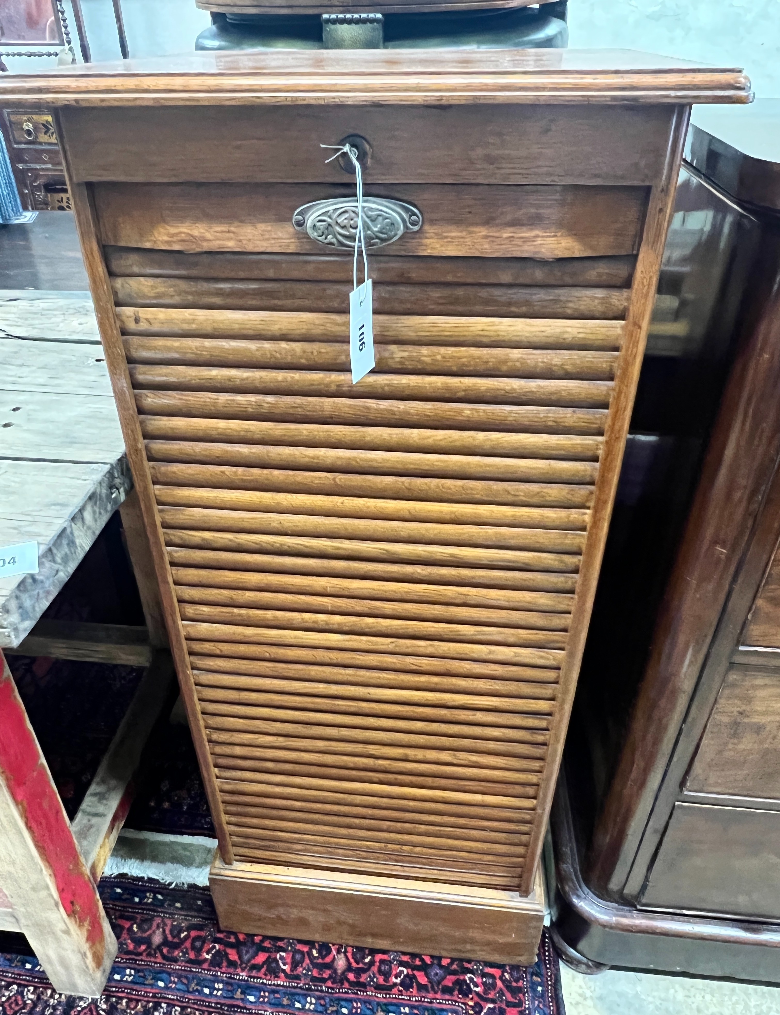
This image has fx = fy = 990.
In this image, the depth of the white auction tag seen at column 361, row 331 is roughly 77.7 centimeters.
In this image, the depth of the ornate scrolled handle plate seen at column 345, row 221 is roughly 73.3 centimeters.
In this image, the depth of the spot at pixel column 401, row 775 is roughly 107.7 centimeters.
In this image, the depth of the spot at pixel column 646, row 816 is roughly 104.5 centimeters.
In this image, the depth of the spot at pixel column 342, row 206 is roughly 72.9 centimeters.
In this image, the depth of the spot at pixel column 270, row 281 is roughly 78.6 centimeters.
